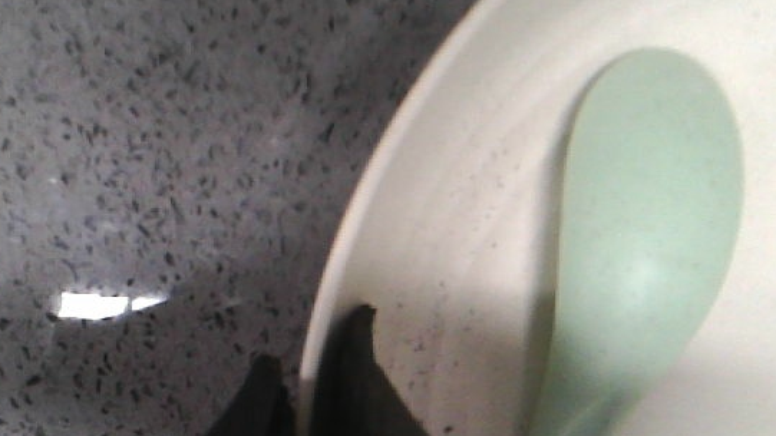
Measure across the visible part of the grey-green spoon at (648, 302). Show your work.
Actual size ≈ 3.3 cm
Edge pixels: (558, 286), (706, 313)
Apparent size = √((706 − 558)² + (313 − 286)²) = 150 px
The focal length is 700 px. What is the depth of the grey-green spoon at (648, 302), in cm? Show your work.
Depth = focal length × actual size / apparent size = 700 × 3.3 / 150 = 15.4 cm
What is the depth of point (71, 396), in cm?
15.0
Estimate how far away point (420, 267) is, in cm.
14.5
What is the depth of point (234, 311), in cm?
15.0
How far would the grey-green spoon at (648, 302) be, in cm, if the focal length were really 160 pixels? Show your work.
Depth = focal length × actual size / apparent size = 160 × 3.3 / 150 = 3.5 cm
